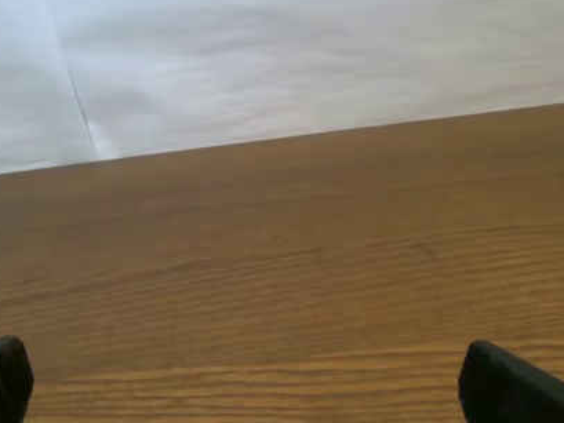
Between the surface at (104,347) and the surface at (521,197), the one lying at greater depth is the surface at (521,197).
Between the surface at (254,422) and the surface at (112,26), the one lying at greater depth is the surface at (112,26).
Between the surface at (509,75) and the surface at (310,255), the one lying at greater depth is the surface at (509,75).
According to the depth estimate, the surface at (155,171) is 23 inches from the camera.
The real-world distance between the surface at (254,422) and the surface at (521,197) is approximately 13 inches.
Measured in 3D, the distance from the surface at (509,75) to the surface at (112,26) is 20 inches.
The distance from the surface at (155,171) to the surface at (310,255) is 11 inches.
